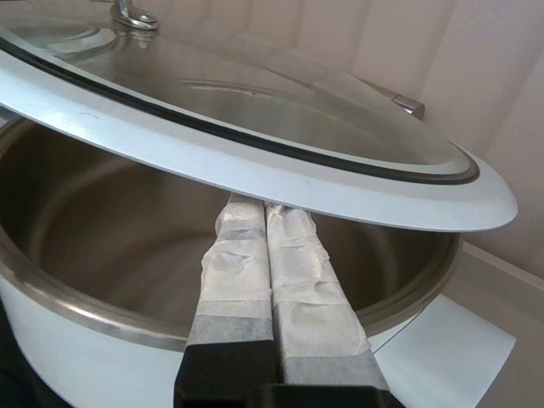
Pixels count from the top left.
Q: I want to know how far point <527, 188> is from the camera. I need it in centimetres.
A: The distance from the camera to point <527, 188> is 34.6 centimetres.
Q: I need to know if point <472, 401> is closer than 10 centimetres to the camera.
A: no
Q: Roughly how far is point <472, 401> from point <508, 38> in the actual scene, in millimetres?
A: The distance separating point <472, 401> and point <508, 38> is roughly 279 millimetres.
